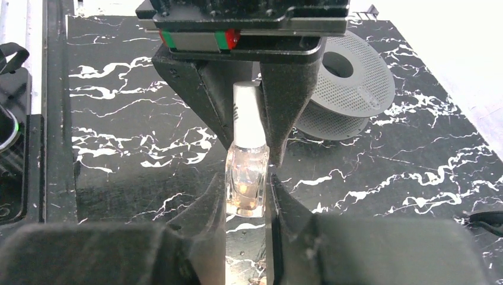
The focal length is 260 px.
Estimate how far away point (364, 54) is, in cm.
42.3
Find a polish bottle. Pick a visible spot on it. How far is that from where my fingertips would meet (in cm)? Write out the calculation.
Where the fingertips would meet: at (238, 175), depth ≈ 14.9 cm
Polish bottle: at (246, 181), depth ≈ 12.6 cm
Ahead = object depth - fingertip depth = 12.6 - 14.9 = -2.3 cm
Right of the fingertips ≈ 0.5 cm
Down from the fingertips ≈ 0.0 cm
Total distance = √(ahead² + right² + down²) = √((-2.3)² + 0.5² + 0.0²) = 2.4 cm
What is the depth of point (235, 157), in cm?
12.8
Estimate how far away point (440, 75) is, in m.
0.574
